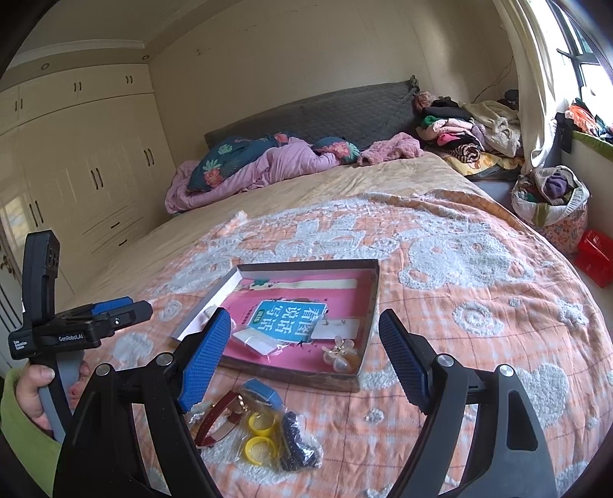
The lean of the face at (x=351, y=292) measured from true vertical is 88°.
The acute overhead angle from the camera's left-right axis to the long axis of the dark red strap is 57°.
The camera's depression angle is 26°.
